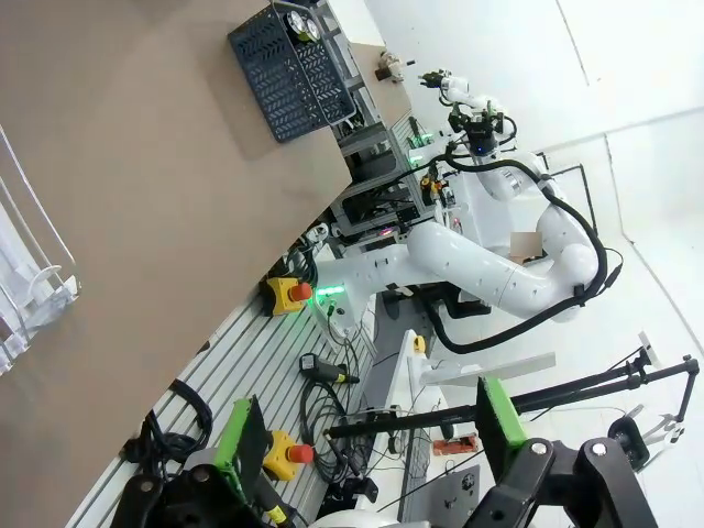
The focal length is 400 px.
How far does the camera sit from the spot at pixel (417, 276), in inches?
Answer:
About 38.2 in
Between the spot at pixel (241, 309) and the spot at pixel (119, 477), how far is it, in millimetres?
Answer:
About 428 mm
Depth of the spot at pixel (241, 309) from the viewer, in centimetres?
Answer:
About 79.8 cm
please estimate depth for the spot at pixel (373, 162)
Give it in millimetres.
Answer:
About 3239 mm
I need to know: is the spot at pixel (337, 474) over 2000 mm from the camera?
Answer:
No
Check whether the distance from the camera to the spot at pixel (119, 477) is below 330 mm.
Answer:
No
